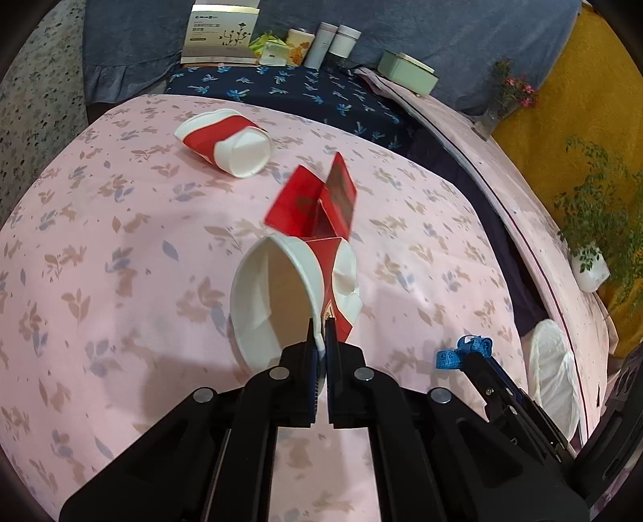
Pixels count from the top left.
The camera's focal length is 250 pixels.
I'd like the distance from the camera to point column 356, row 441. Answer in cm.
Looks like 13.6 cm.
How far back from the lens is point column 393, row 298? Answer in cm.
Depth: 21.4 cm.
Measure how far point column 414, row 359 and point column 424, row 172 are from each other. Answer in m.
They're about 0.332 m apart.
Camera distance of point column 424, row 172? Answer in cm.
The camera is 39.1 cm from point column 424, row 172.
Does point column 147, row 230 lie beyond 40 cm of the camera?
no
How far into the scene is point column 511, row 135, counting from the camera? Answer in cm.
Point column 511, row 135 sits about 83.0 cm away.
